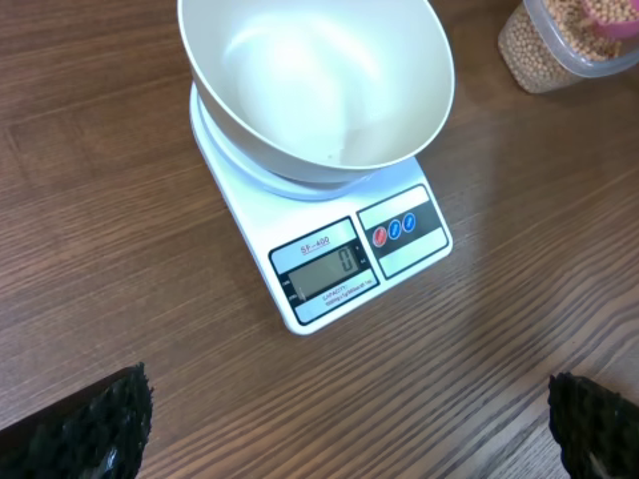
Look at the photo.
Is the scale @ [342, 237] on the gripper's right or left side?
left

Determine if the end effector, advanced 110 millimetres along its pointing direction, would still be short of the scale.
yes

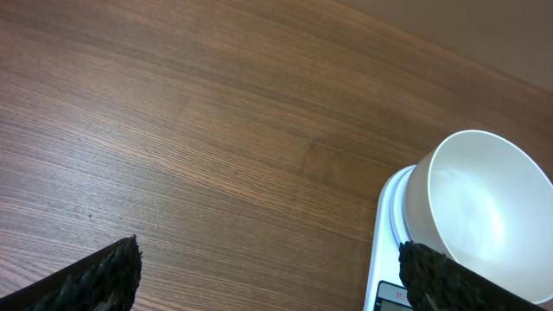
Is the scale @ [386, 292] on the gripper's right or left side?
right

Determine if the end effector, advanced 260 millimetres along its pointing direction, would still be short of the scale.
no

